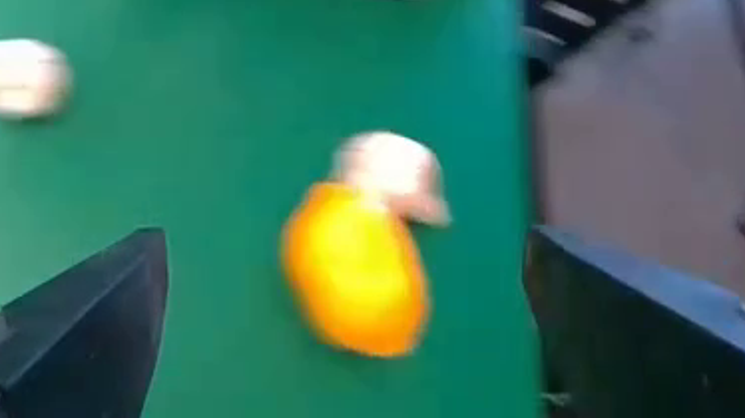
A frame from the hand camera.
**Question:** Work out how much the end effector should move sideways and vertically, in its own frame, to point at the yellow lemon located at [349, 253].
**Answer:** 0.018 m to the right, then 0.080 m down

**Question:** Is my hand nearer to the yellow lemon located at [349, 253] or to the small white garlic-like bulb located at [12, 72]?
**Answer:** yellow lemon

